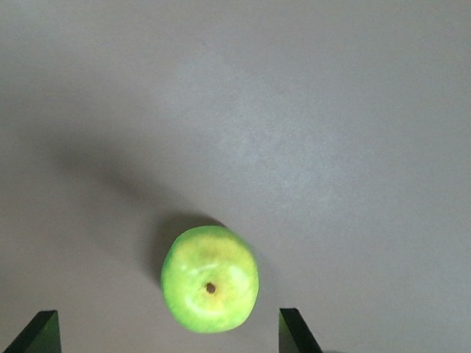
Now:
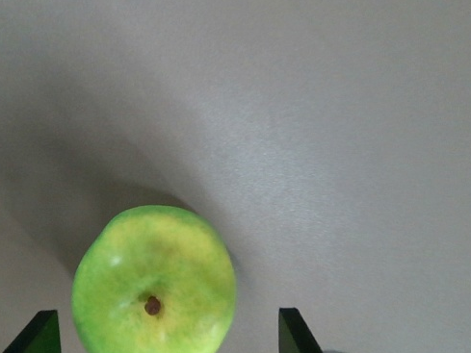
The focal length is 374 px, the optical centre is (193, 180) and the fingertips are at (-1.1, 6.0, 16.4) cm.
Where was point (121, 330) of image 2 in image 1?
[196, 305]
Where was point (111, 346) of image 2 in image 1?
[192, 316]
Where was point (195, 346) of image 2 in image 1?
[239, 306]
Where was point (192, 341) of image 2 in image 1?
[237, 304]
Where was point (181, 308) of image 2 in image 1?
[227, 286]
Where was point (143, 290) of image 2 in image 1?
[203, 281]
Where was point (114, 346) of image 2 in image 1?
[194, 315]
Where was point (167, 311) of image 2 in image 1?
[219, 289]
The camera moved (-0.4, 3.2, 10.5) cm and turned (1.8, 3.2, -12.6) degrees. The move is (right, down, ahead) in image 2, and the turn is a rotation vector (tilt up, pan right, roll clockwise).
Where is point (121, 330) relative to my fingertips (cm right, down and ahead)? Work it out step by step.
In image 1: (196, 305)
Lens distortion: small
With the camera's turn undone = (196, 305) rotated by (-1.8, -3.2, 12.6) degrees = (146, 314)
Parallax in x = 146 − 121 = 25 px
Pixels from centre = 146 − 193 = -47 px
Depth = (focal length × move right − pixels from centre × move ahead) ÷ parallax = (374 × (-0.4) − (-47) × 10.5) ÷ 25 = (-149.6 − (-493.5)) ÷ 25 = 343.9 ÷ 25 = 13.8 cm
Right of the camera = (x − centre x) × depth ÷ focal length = (121 − 193) × 13.8 ÷ 374 = -2.7 cm
Down from the camera = (y − centre y) × depth ÷ focal length = (330 − 180) × 13.8 ÷ 374 = 5.5 cm
From the fingertips = (right, down, depth) − fingertips = (-2.7, 5.5, 13.8) − (-1.1, 6.0, 16.4) = (-1.6, -0.5, -2.6) cm
Between the fingers? maybe
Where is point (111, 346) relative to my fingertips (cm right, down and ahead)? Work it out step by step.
In image 1: (192, 316)
Lens distortion: small
With the camera's turn undone = (192, 316) rotated by (-1.8, -3.2, 12.6) degrees = (140, 324)
Parallax in x = 140 − 111 = 29 px
Pixels from centre = 140 − 193 = -53 px
Depth = (focal length × move right − pixels from centre × move ahead) ÷ parallax = (374 × (-0.4) − (-53) × 10.5) ÷ 29 = (-149.6 − (-556.5)) ÷ 29 = 406.9 ÷ 29 = 14.0 cm
Right of the camera = (x − centre x) × depth ÷ focal length = (111 − 193) × 14.0 ÷ 374 = -3.1 cm
Down from the camera = (y − centre y) × depth ÷ focal length = (346 − 180) × 14.0 ÷ 374 = 6.2 cm
From the fingertips = (right, down, depth) − fingertips = (-3.1, 6.2, 14.0) − (-1.1, 6.0, 16.4) = (-2.0, 0.2, -2.4) cm
Between the fingers? maybe
